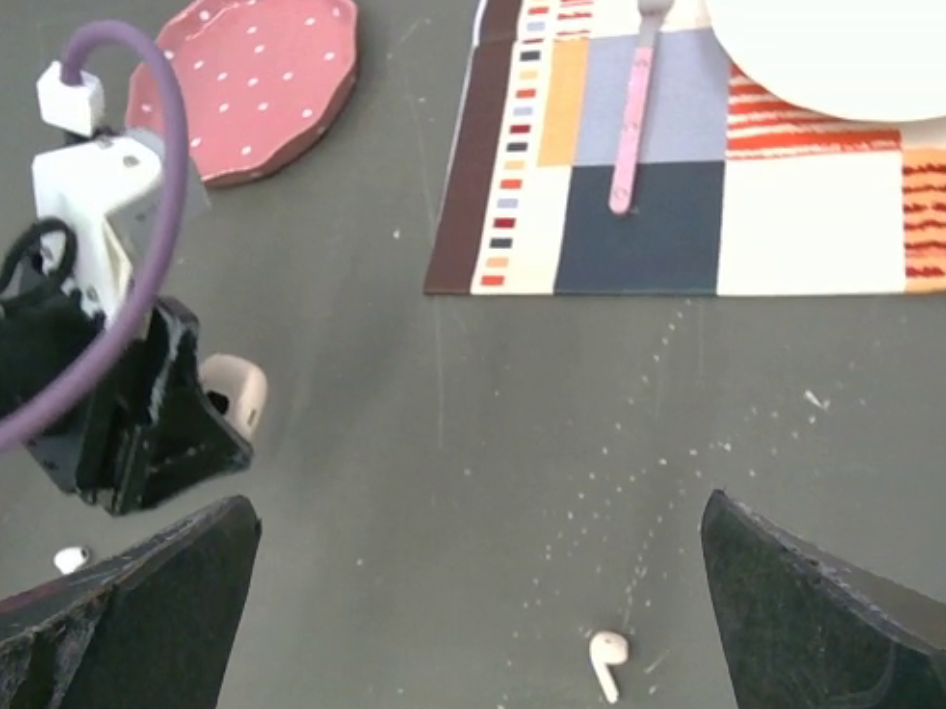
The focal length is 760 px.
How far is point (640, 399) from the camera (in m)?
0.407
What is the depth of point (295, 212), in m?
0.522
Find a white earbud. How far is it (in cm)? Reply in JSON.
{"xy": [609, 648], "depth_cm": 35.9}
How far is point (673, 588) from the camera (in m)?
0.370
